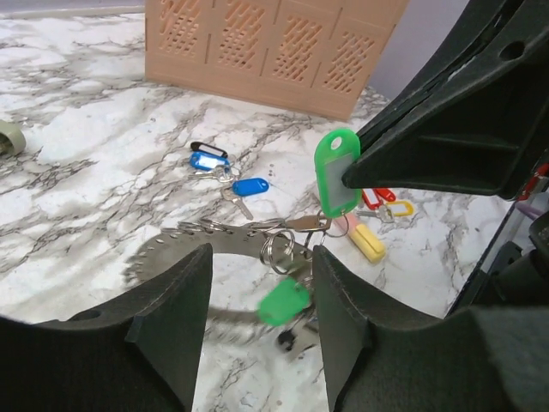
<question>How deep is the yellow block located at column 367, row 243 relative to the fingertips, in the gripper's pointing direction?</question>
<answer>13.7 cm</answer>
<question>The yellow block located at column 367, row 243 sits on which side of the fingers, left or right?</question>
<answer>right</answer>
